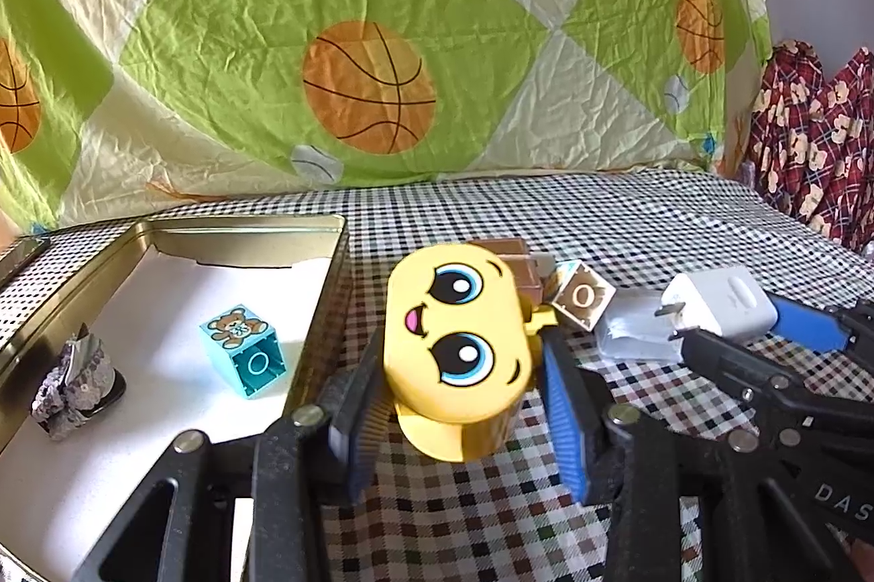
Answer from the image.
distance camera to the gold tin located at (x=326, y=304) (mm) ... 203
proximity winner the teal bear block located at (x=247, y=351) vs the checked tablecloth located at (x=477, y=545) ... checked tablecloth
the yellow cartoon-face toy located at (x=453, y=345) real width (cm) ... 4
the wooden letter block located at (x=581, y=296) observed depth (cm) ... 23
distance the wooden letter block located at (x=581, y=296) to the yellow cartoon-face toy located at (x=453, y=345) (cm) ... 15
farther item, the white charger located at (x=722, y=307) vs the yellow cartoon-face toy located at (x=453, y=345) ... white charger
